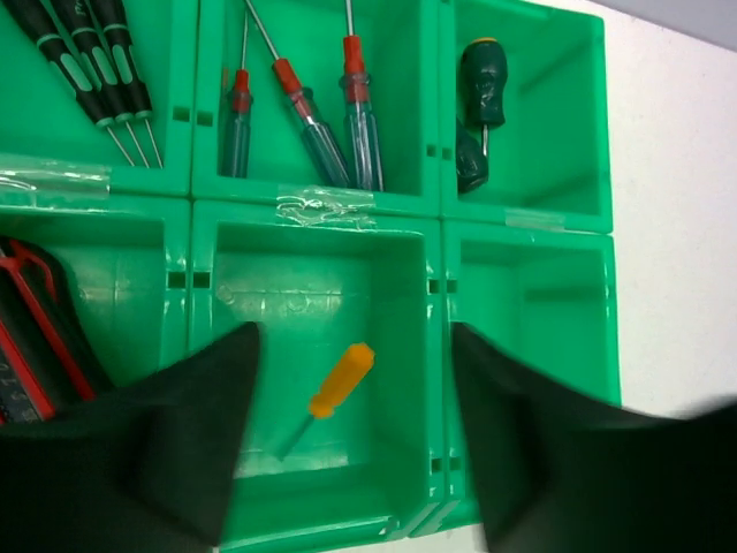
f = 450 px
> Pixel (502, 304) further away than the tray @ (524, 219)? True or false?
True.
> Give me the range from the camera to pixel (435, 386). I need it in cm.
Depth: 22.2 centimeters.
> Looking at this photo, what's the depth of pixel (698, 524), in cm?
About 3.5 centimeters.
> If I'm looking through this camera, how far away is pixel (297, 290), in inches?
Looks like 10.9 inches.
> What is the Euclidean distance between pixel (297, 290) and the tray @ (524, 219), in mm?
Best guess: 139 millimeters.
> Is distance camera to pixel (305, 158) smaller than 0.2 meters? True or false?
False.
